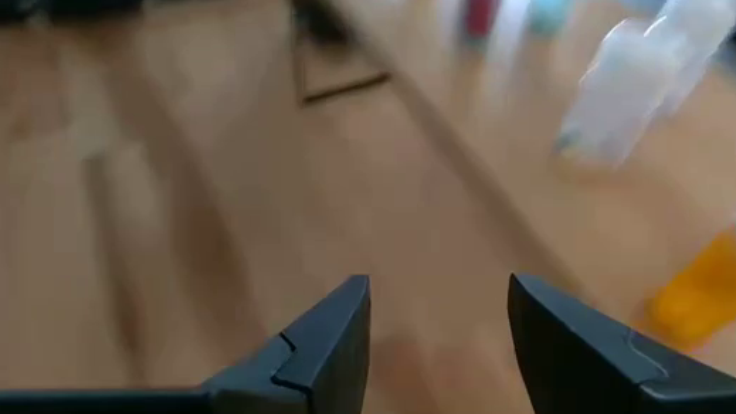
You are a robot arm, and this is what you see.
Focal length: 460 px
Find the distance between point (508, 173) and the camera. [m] About 0.207m.
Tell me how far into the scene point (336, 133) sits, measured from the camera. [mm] It's about 426mm away.
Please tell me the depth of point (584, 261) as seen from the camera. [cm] Roughly 17.9cm.
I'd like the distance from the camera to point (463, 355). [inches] The camera is 11.9in from point (463, 355).
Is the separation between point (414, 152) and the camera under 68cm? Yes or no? Yes
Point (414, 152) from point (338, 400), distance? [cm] approx 35.8cm
